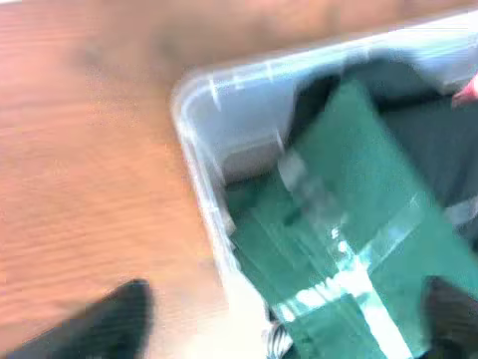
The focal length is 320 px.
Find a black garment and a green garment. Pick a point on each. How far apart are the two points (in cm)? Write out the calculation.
Black garment: pixel (457, 141), depth ≈ 23.1 cm
Green garment: pixel (335, 214), depth ≈ 21.5 cm
Difference in the image plane ≈ 10.4 cm
Depth difference = 23.1 - 21.5 = 1.6 cm
Straight-line distance = sqrt(difference in the image plane^2 + depth difference^2) = sqrt(10.4^2 + 1.6^2) = 10.5 cm
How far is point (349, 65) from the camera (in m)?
0.25
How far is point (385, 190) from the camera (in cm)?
21.4
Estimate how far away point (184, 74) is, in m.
0.37
